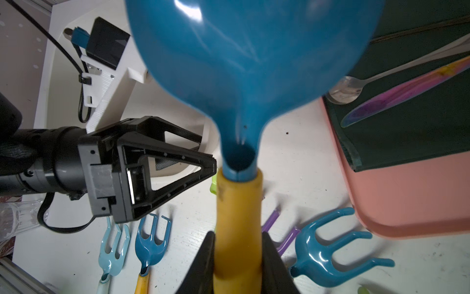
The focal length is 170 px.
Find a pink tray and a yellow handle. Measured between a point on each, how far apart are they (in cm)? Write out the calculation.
Pink tray: at (410, 200), depth ≈ 19.2 cm
Yellow handle: at (240, 278), depth ≈ 6.7 cm
Difference in the image plane ≈ 20.2 cm
Depth difference = 19.2 - 6.7 = 12.5 cm
Distance = √(difference in the image plane² + depth difference²) = √(20.2² + 12.5²) = 23.8 cm
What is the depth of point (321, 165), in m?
0.227
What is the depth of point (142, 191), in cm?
13.8
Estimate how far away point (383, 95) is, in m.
0.203
